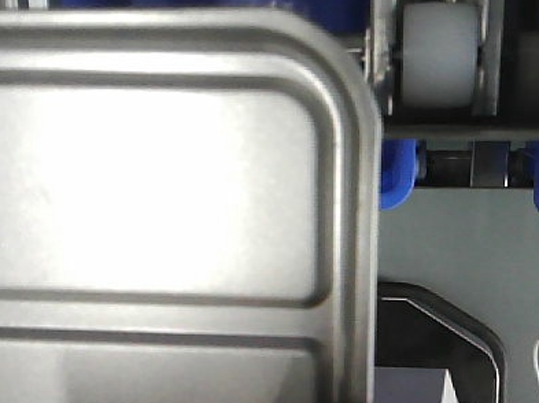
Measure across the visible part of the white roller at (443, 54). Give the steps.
Physical span ≈ 2.4 cm
Opposite edges: (402, 54), (476, 54)
Apparent span = 476 − 402 = 74 px
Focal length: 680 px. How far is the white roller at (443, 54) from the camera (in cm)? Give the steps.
Depth = focal length × physical span ÷ apparent span = 680 × 2.4 ÷ 74 = 22.1 cm
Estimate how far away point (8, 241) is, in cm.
11.5
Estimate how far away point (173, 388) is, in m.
0.12
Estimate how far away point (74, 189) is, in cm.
11.2
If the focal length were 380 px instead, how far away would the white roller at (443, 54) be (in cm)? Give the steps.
Depth = focal length × physical span ÷ apparent span = 380 × 2.4 ÷ 74 = 12.3 cm
